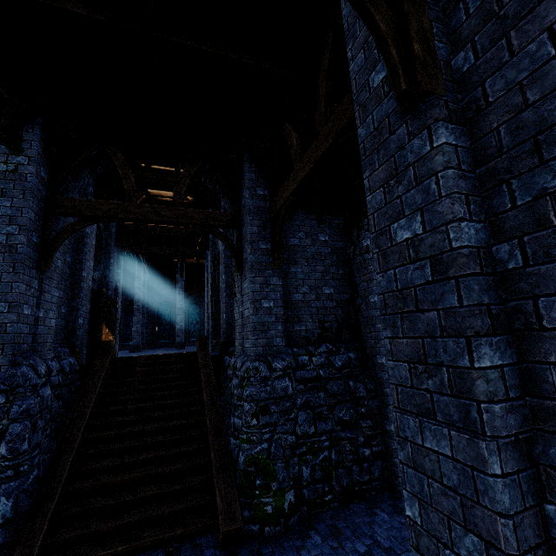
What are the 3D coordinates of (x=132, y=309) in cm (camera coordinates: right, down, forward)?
(-1455, 317, 2780)

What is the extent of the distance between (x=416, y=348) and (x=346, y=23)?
135 inches

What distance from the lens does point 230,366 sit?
7.87 m

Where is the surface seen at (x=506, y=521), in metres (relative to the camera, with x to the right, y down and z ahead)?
(1.24, 1.32, 1.51)

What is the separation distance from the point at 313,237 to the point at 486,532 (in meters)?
6.89

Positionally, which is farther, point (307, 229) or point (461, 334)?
point (307, 229)

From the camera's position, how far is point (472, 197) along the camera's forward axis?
6.23ft

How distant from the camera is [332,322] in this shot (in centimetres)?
760

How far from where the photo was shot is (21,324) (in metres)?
5.29

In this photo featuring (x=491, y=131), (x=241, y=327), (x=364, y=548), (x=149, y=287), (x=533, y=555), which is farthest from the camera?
(x=149, y=287)

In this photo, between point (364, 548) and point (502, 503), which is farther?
point (364, 548)

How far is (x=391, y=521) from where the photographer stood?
538cm

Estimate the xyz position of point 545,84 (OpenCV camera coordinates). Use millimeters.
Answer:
(1541, -1115, 1604)

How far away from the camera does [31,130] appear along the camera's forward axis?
5785 millimetres

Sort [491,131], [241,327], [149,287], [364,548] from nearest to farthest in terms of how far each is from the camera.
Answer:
[491,131] < [364,548] < [241,327] < [149,287]

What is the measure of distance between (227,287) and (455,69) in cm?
909

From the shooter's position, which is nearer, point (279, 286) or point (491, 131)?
point (491, 131)

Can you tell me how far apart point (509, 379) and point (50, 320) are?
27.3 ft

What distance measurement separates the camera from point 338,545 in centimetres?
486

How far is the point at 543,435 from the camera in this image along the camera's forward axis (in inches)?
62.4

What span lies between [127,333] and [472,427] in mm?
30437

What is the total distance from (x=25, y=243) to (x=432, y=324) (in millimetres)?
6966

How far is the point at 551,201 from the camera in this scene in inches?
61.7
